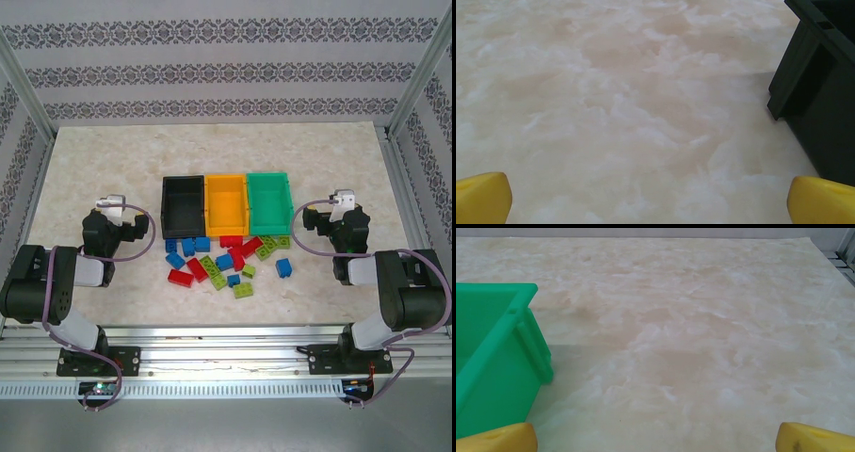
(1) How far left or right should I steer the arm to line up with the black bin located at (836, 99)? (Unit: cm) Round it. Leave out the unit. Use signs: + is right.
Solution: 10
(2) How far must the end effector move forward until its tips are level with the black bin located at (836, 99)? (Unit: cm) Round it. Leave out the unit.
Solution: 6
